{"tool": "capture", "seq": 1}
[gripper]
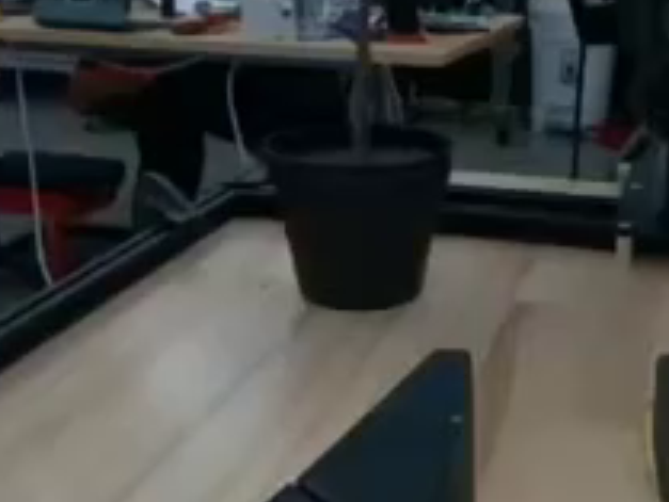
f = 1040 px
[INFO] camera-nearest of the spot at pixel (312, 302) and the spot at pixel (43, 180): the spot at pixel (312, 302)
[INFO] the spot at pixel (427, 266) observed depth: 73 cm
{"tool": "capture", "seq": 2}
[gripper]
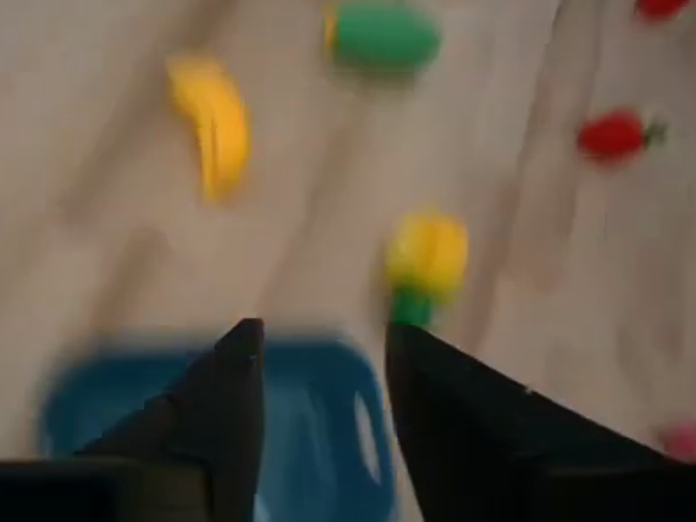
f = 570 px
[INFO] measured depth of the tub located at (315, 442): 28 cm
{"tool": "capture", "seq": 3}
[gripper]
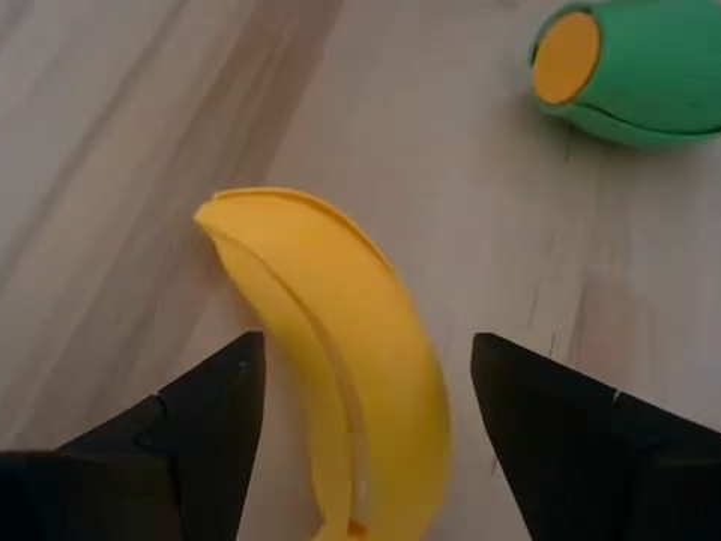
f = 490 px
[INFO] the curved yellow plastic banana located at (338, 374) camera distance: 11 cm
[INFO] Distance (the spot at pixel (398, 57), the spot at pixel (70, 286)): 13 cm
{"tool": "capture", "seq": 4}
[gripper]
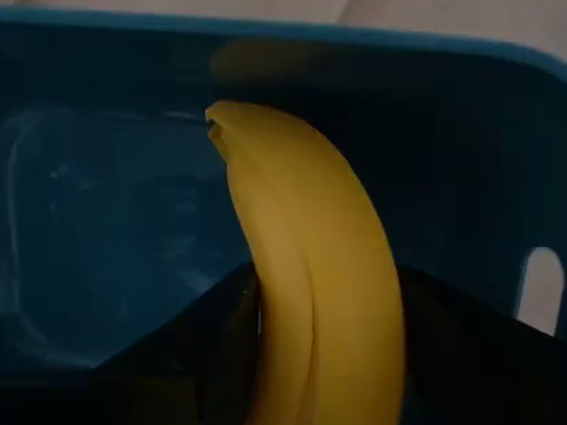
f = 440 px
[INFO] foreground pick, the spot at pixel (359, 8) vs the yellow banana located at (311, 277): the yellow banana located at (311, 277)
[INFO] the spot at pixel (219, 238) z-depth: 14 cm
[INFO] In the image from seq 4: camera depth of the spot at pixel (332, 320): 8 cm
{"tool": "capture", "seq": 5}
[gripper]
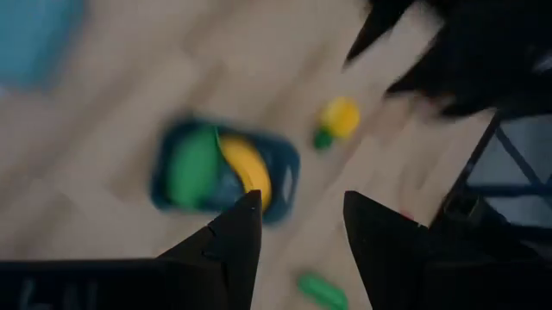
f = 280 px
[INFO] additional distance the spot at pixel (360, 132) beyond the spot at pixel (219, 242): 36 cm
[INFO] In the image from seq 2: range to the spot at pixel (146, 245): 33 cm
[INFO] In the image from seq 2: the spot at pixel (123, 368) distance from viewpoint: 29 cm
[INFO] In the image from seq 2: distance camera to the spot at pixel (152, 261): 33 cm
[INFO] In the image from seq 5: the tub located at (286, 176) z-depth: 34 cm
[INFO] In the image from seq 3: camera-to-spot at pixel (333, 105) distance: 16 cm
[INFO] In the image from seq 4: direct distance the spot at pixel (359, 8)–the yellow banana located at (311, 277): 8 cm
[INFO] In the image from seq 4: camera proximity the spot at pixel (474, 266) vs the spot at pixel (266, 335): the spot at pixel (266, 335)
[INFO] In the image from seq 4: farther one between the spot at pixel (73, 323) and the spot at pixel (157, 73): the spot at pixel (73, 323)
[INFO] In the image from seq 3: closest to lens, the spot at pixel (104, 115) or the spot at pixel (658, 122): the spot at pixel (104, 115)
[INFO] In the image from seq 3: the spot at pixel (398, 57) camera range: 18 cm
